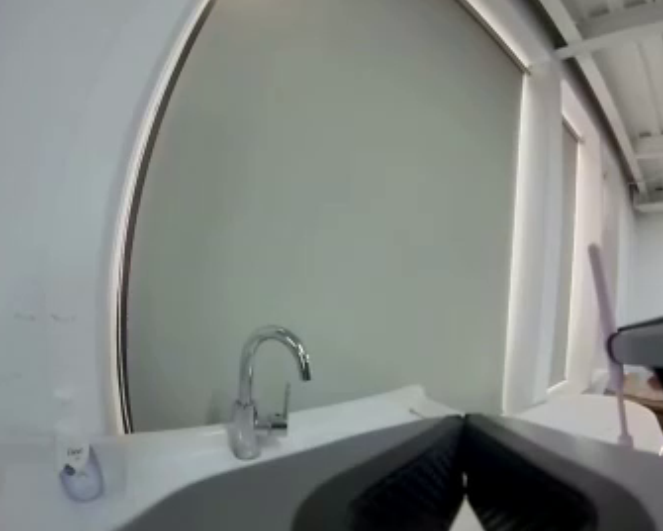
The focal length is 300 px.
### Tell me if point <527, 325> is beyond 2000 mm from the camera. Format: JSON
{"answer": false}

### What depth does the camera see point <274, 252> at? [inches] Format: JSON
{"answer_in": 30.3}

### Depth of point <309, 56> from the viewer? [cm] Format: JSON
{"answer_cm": 79.1}

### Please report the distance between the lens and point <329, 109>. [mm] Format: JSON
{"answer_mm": 828}

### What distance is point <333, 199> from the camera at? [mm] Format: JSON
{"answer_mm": 842}

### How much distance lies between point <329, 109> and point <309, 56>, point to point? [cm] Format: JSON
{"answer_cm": 16.6}

